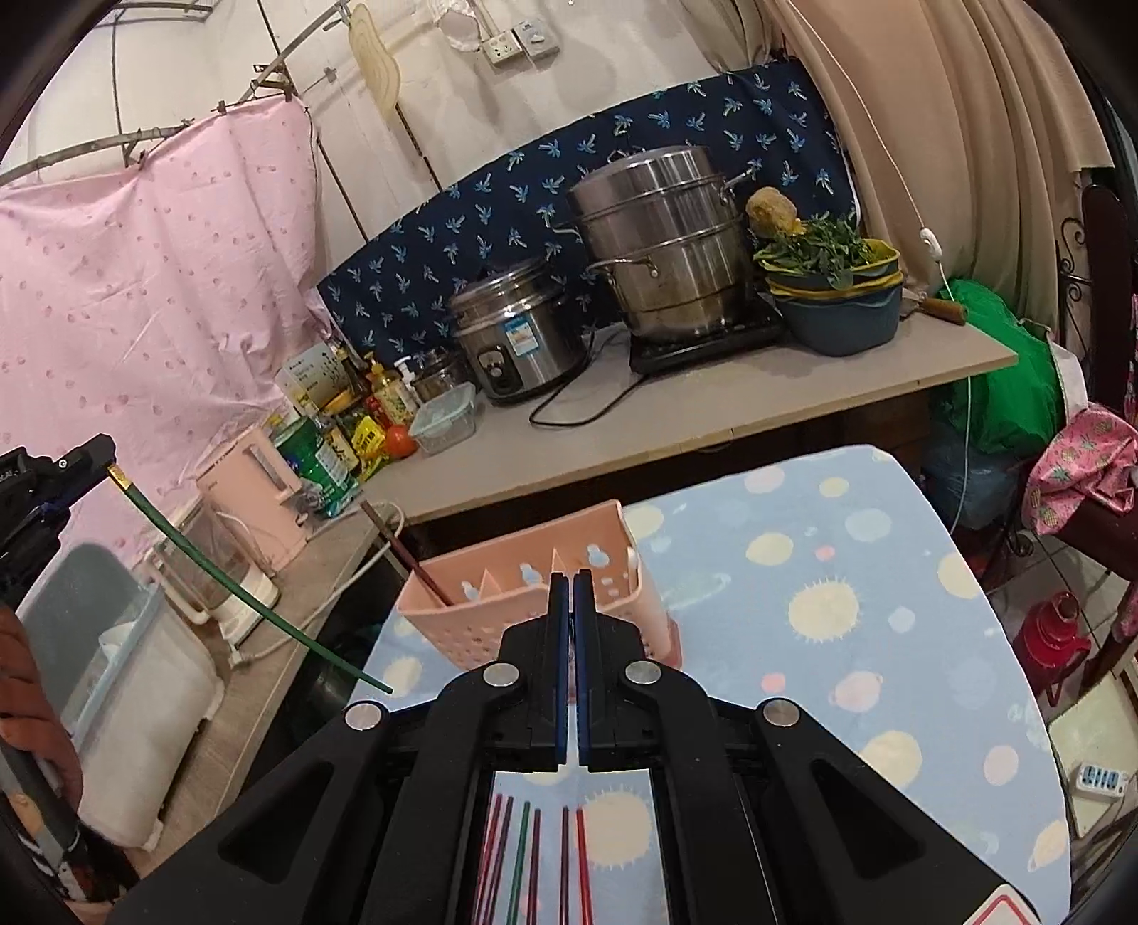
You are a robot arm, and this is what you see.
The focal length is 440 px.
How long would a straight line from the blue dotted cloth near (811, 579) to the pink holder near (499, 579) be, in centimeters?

27.3 centimeters

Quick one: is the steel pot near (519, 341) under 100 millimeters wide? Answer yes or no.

No

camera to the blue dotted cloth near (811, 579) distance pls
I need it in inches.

13.5 inches

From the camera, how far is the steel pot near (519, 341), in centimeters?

82.3 centimeters

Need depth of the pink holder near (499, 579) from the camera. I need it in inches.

14.1 inches

